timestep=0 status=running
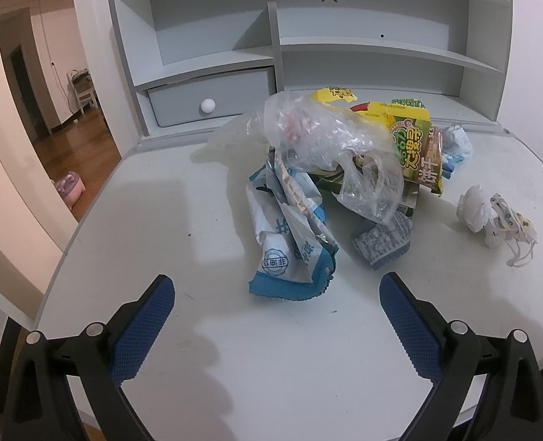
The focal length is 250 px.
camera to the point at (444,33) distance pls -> Approx. 36.0 cm.
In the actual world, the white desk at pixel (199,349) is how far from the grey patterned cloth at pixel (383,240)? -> Approx. 15.5 cm.
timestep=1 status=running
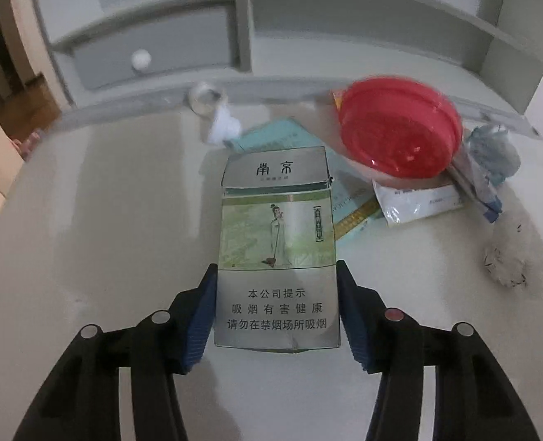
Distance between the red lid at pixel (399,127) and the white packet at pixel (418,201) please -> Approx. 5.6 cm.
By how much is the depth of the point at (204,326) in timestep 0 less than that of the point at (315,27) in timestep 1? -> 14.1 cm.
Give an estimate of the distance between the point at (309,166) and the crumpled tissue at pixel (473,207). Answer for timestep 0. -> Approx. 15.8 cm.
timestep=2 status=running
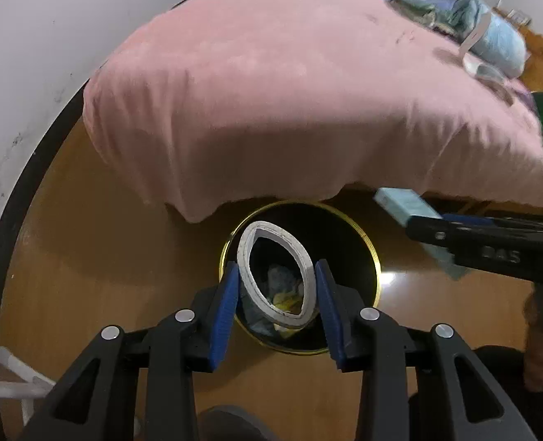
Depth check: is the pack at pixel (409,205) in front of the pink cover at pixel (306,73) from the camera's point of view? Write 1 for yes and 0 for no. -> 1
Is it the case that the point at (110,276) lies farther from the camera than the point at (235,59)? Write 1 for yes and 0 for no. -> 1
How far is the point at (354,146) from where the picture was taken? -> Approx. 35.8 cm.
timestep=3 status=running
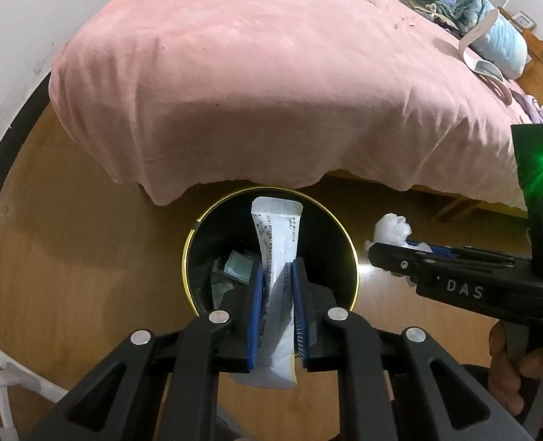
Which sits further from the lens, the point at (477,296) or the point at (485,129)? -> The point at (485,129).
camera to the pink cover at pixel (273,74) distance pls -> Approx. 25.3 cm.
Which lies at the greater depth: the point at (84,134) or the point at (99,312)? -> The point at (99,312).
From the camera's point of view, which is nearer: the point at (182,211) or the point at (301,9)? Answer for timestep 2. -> The point at (182,211).
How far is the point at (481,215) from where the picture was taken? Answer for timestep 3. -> Approx. 86.7 cm.
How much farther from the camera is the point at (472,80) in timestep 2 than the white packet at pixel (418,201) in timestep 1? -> 47.0 cm.
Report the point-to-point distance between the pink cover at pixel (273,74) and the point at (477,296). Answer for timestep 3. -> Approx. 27.9 cm.
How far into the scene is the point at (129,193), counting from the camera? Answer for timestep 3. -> Approx. 58.6 cm.
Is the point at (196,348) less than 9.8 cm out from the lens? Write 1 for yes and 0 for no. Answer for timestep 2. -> 1
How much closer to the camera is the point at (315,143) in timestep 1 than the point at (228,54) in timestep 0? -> 21.5 cm.
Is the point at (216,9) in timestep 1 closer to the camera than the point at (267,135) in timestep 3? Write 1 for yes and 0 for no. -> 1
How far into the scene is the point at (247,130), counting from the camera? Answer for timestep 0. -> Approx. 19.2 cm.
